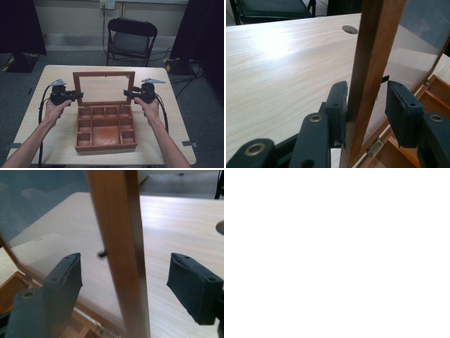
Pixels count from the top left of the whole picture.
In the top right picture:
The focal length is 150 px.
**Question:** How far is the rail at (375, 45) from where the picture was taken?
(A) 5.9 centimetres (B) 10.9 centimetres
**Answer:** A

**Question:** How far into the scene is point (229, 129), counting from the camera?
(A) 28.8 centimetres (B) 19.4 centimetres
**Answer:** B

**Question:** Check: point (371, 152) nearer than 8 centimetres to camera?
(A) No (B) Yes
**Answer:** A

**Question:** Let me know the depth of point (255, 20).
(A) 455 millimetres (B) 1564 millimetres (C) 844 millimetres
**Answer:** C

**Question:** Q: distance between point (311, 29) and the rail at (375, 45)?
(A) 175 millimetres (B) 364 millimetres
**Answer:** B

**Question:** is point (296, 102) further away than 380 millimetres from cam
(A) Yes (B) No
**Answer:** B

